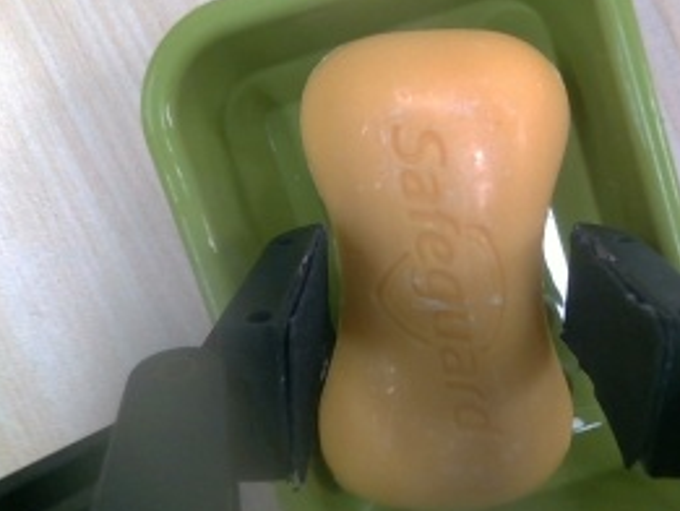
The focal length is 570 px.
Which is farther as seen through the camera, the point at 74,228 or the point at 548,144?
the point at 74,228

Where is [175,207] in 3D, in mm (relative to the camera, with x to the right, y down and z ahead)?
(-30, -9, 107)

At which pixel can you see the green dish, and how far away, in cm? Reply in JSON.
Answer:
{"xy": [201, 89], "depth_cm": 11.0}

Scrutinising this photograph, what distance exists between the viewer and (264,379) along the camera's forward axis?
73 mm

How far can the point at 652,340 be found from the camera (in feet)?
0.223

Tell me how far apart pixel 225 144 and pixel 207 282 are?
1.20 inches

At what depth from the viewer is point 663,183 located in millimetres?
98

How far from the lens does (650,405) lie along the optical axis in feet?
0.226

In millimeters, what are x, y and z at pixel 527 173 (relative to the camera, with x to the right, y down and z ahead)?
(27, -12, 80)

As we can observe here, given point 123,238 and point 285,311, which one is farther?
point 123,238

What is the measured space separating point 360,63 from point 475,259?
33 millimetres

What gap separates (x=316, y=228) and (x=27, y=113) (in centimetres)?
9.1

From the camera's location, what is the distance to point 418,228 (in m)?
0.081

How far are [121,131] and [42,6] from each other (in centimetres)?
3.4

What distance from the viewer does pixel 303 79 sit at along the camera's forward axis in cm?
12.3

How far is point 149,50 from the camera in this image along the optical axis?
0.139 meters

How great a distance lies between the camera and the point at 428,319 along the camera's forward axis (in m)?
0.083
